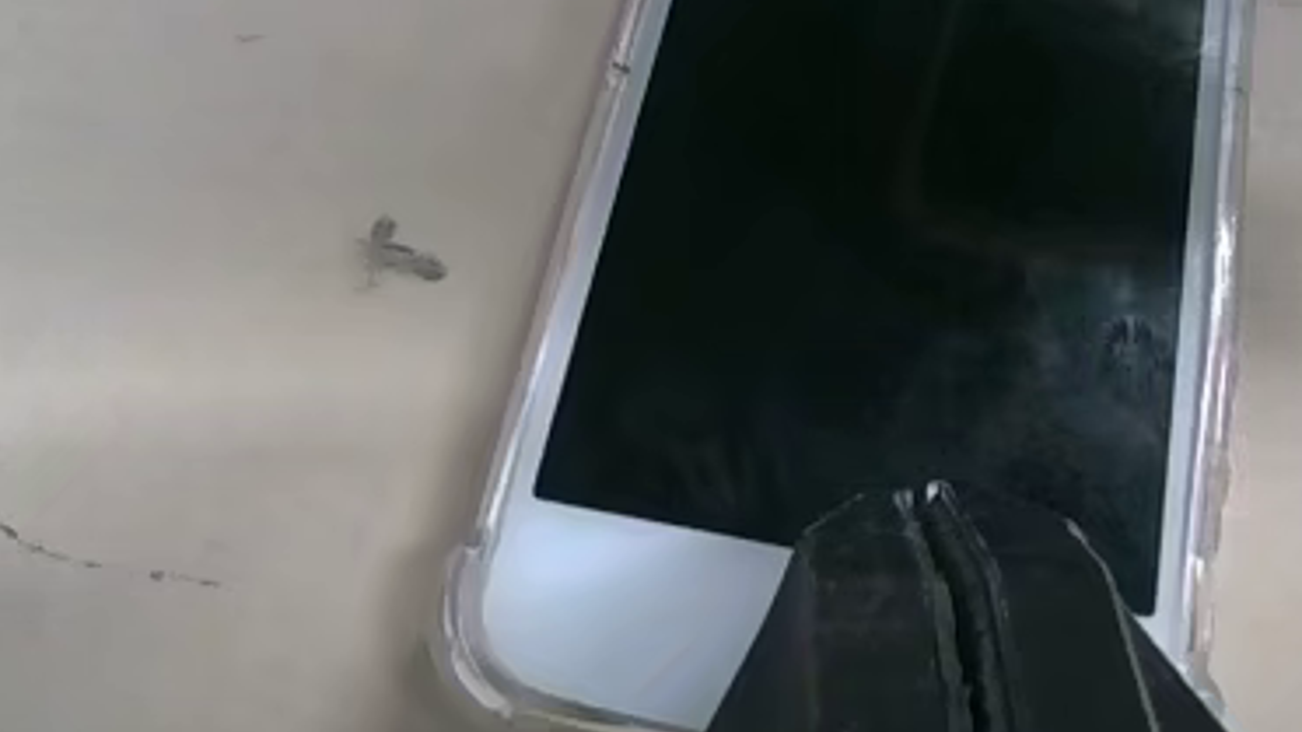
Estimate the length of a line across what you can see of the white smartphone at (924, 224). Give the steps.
Physical size ≈ 5.7 cm
Edge pixels: (585, 158), (1227, 283)
Size in the image = √((1227 − 585)² + (283 − 158)²) = 654 px
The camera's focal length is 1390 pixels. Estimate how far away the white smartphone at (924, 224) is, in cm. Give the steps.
Depth = focal length × physical size ÷ size in the image = 1390 × 5.7 ÷ 654 = 12.1 cm
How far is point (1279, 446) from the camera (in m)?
0.115
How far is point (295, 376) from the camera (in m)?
0.115
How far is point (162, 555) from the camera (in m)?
0.110
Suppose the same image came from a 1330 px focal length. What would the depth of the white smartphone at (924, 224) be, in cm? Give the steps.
Depth = focal length × physical size ÷ size in the image = 1330 × 5.7 ÷ 654 = 11.6 cm
